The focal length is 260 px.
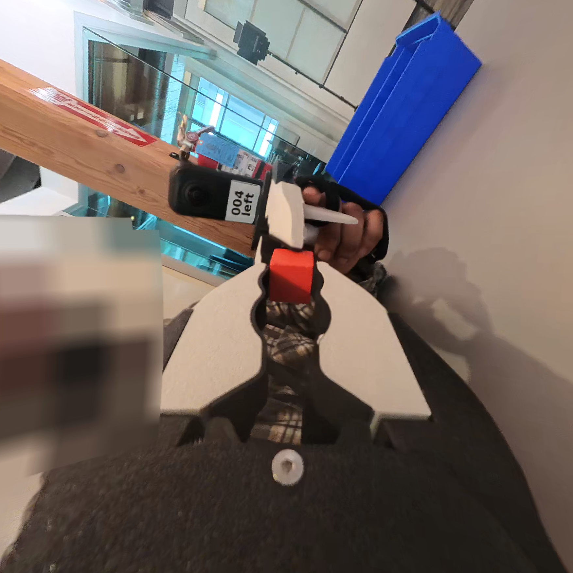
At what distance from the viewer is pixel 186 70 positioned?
12.990 ft

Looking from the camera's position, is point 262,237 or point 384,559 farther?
point 262,237

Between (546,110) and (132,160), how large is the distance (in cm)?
86.6

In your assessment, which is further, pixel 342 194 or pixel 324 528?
pixel 342 194

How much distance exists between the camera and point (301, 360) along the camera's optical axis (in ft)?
1.423

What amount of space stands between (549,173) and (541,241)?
0.070 metres

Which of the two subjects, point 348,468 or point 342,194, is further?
point 342,194

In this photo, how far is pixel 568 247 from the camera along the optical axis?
0.649ft

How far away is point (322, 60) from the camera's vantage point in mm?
4082

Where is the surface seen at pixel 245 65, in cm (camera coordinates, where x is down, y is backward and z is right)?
(-331.8, -395.8, -62.5)

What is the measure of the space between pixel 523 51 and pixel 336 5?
16.581 ft

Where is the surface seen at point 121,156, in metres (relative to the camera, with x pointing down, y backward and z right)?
(-0.364, -0.743, -0.462)

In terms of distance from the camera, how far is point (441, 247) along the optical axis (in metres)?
0.325

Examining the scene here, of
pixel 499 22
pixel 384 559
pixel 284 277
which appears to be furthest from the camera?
pixel 499 22

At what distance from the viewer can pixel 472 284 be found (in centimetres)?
26.3

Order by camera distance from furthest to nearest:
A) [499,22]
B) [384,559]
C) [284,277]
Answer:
[499,22] > [284,277] > [384,559]

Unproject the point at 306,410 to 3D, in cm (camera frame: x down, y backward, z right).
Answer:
(16.8, -35.8, 2.6)

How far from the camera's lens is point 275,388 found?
38.8 centimetres

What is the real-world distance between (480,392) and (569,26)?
0.394 metres

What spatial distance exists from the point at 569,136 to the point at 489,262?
124 mm

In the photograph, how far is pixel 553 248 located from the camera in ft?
0.682

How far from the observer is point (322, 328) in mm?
104

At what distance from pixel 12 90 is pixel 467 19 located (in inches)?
41.50
